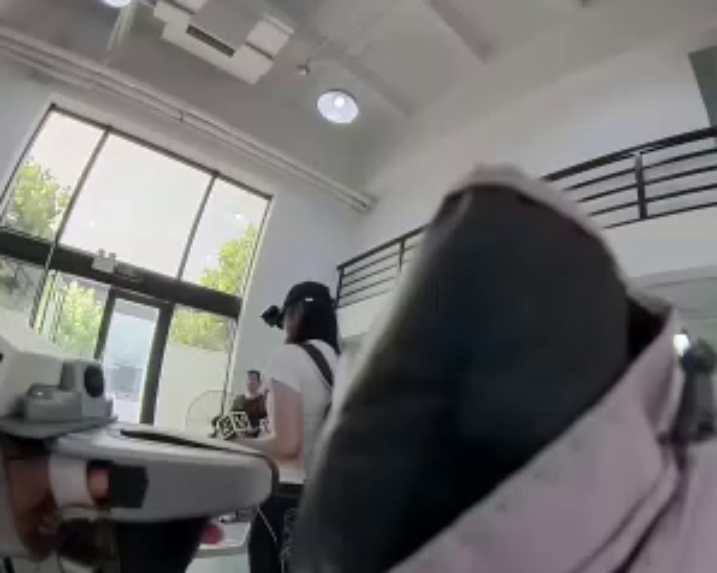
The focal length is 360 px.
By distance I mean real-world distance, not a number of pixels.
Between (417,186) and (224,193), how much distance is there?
2701mm

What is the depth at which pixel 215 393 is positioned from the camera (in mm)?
4860

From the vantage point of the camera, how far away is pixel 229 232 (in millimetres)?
5471

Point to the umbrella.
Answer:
(520, 501)

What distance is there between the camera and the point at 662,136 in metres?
2.49

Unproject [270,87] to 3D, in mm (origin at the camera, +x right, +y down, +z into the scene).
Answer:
(-1420, -2938, 5639)

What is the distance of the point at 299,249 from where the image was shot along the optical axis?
568.9 cm

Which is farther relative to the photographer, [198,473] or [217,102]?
[217,102]

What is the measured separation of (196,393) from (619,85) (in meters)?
6.06

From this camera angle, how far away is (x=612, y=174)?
2.72 meters

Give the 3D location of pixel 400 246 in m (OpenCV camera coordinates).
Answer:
(0.530, -0.523, 4.893)

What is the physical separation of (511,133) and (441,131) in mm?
1259

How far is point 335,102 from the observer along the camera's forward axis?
188.14 inches

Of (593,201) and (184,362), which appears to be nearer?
(593,201)

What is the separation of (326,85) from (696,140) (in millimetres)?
4749

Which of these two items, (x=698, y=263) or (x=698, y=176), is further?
(x=698, y=176)

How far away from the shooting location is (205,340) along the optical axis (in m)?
5.00

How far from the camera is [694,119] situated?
7.512 ft
